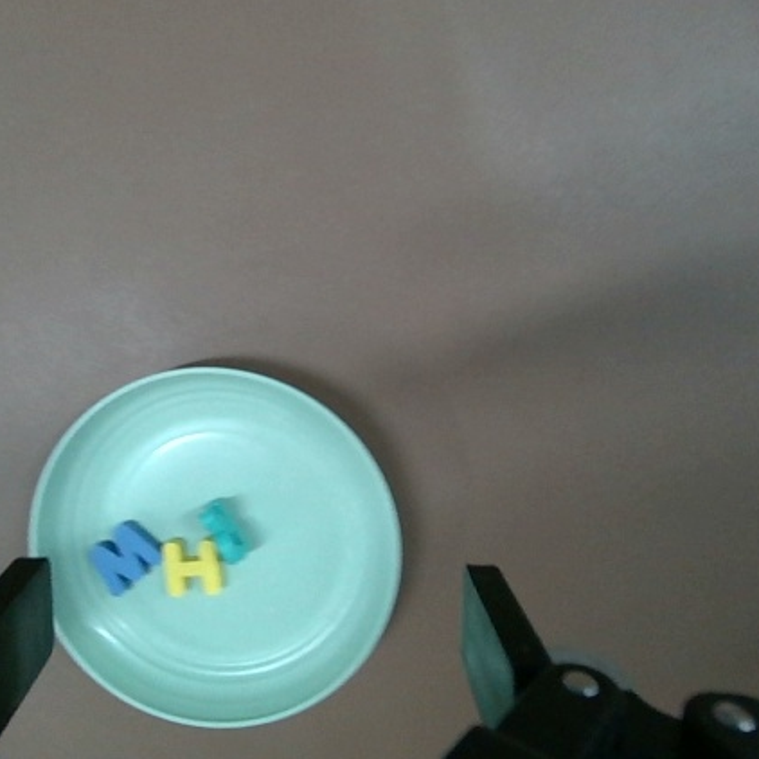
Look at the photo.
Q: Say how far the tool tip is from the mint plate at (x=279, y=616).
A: about 24.7 centimetres
